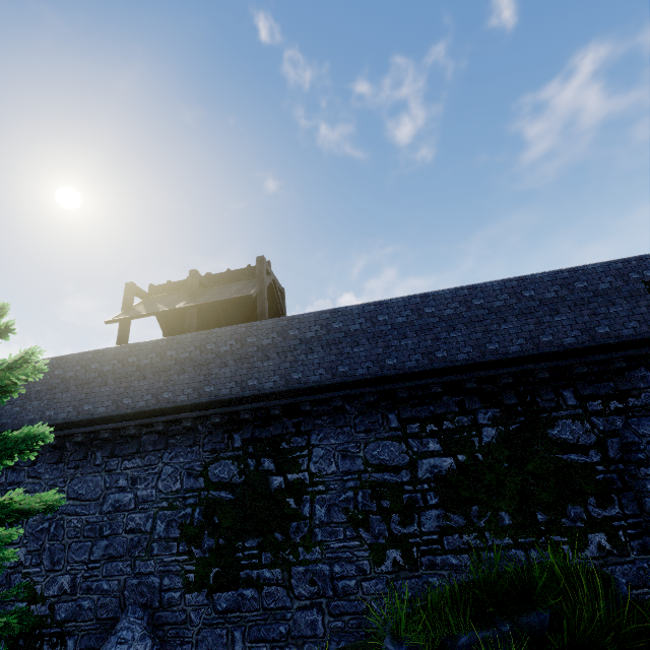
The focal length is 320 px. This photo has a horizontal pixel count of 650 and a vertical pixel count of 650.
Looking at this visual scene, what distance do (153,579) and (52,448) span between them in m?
5.81

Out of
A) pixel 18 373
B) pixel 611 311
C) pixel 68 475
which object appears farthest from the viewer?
pixel 68 475

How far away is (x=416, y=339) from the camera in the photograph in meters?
10.1

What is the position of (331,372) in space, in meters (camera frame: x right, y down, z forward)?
(0.21, 1.49, 10.24)

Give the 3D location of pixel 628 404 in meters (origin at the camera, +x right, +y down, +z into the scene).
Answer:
(8.34, 2.19, 8.95)

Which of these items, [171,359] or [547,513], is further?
[171,359]

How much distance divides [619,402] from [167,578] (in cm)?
1372

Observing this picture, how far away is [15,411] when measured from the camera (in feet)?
38.6

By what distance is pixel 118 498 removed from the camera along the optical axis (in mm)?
10477

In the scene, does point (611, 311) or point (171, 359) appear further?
point (171, 359)

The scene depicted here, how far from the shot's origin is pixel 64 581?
984 centimetres

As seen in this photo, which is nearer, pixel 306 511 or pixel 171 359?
pixel 306 511

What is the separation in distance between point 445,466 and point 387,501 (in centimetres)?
190

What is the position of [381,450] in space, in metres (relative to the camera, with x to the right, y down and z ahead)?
(1.67, 3.71, 9.62)

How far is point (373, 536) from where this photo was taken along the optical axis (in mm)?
8867

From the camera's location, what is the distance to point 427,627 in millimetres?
4746

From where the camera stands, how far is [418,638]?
4758mm

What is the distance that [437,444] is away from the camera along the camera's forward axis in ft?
30.9

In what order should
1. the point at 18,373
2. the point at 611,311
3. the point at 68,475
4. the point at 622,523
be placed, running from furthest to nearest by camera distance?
the point at 68,475, the point at 611,311, the point at 622,523, the point at 18,373

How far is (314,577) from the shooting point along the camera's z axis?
28.8 ft

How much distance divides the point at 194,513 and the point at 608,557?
11036mm

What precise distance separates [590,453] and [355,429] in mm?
6291

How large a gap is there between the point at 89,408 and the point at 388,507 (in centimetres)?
1041
